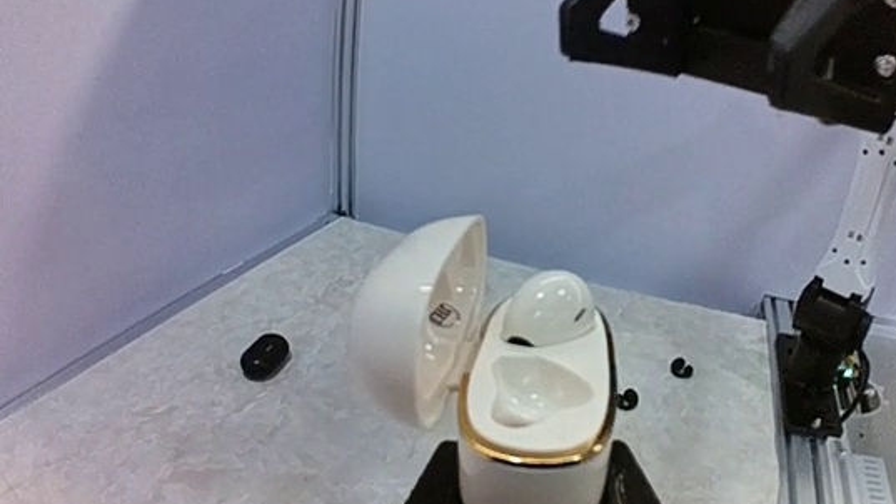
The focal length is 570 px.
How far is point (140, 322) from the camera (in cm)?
56.6
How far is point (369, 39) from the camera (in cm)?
90.7
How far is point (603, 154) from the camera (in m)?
0.833
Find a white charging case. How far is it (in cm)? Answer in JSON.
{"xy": [536, 408], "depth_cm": 7.3}
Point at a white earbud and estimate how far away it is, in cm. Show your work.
Position in the image: (551, 307)
Opposite edges: (505, 315), (592, 302)
Apparent span = sqrt((592 - 505)^2 + (315 - 302)^2) = 88 px
True span ≈ 1.5 cm
Depth = focal length * true span / apparent span = 570 * 1.5 / 88 = 9.7 cm
